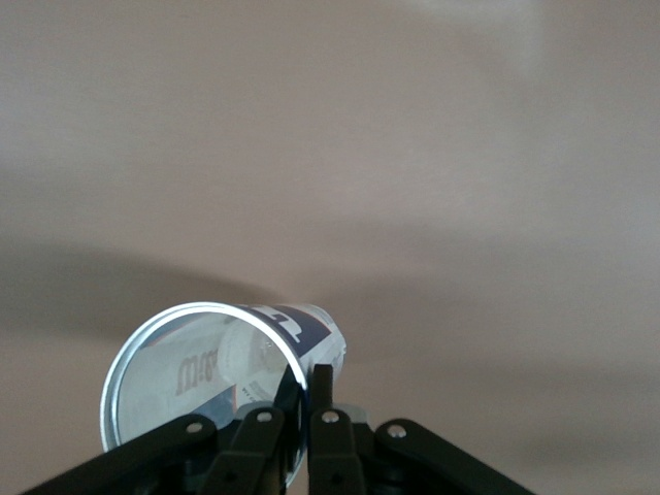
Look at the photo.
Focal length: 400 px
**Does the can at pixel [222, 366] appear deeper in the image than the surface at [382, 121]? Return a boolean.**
False

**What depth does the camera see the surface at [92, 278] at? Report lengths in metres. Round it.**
The surface at [92, 278] sits about 0.35 m away.

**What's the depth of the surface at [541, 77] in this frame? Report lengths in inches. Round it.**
Depth: 17 in.

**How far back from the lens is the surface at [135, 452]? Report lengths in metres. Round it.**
Approximately 0.10 m.

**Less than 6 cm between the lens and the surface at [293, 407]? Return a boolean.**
False

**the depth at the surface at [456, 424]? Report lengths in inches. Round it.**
Roughly 19 in from the viewpoint.

